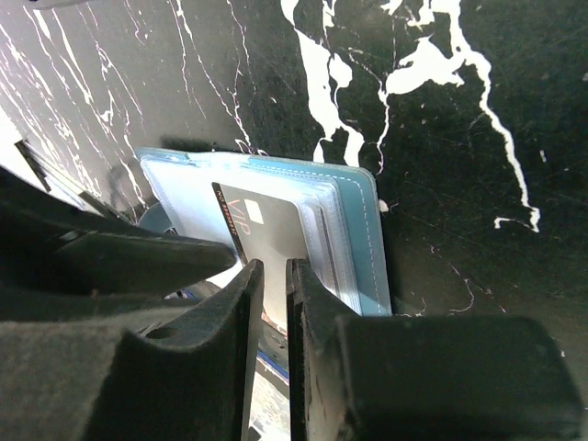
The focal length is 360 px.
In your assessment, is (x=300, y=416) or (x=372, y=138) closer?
(x=300, y=416)

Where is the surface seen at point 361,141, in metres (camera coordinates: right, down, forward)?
(0.020, -0.025, 0.108)

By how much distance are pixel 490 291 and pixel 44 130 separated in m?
0.457

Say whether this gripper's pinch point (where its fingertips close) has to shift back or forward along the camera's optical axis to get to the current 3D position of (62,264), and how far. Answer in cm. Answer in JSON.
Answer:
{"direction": "forward", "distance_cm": 2.2}

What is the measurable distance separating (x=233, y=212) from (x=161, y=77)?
0.229ft

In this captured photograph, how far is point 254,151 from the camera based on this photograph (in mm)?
147

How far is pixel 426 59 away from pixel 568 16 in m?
0.026

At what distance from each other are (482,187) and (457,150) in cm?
1.1

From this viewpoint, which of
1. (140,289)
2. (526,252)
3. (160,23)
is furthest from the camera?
(140,289)

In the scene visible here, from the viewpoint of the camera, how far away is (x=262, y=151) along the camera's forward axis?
144mm

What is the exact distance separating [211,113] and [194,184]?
0.136ft

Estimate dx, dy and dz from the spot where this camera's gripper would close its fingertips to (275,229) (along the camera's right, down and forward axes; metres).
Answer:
(0.000, -0.015, 0.004)

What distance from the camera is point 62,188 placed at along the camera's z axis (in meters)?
0.544

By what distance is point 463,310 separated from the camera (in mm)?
119

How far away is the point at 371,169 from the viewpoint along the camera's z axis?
0.111 meters

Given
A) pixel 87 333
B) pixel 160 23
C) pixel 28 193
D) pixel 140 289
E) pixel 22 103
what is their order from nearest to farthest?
pixel 87 333 → pixel 160 23 → pixel 28 193 → pixel 140 289 → pixel 22 103

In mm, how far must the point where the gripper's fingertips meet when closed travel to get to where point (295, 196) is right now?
33

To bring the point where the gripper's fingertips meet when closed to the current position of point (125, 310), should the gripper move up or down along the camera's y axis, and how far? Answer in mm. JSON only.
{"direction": "down", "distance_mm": 20}

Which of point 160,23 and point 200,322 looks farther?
point 160,23

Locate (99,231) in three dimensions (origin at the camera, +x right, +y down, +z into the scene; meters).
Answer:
(-0.094, 0.004, 0.172)

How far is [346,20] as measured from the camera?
8.9 cm

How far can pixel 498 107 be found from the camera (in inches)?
3.03

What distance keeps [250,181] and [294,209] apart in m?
0.024

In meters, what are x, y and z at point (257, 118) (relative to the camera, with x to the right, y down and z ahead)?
(-0.014, -0.039, 0.134)

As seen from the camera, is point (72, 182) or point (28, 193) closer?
point (28, 193)

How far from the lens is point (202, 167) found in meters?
0.166

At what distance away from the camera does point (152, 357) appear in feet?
0.119
